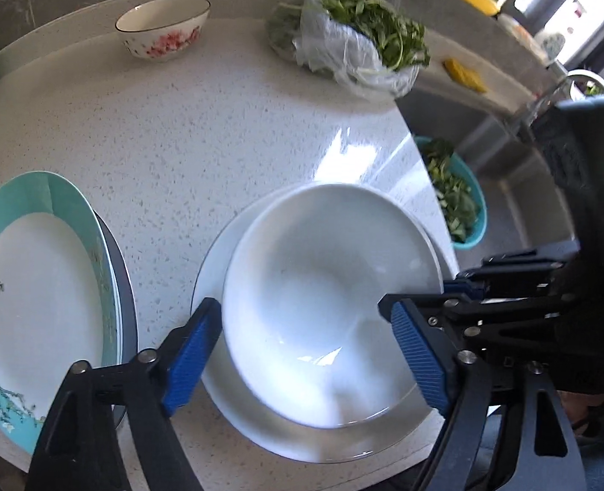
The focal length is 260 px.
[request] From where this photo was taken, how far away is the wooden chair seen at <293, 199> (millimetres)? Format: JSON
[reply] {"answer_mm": null}
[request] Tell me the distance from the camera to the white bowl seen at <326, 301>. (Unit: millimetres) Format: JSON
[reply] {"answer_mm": 167}
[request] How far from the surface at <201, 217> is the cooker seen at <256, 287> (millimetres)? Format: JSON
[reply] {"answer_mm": null}
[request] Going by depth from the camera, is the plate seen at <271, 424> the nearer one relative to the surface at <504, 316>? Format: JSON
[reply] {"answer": false}
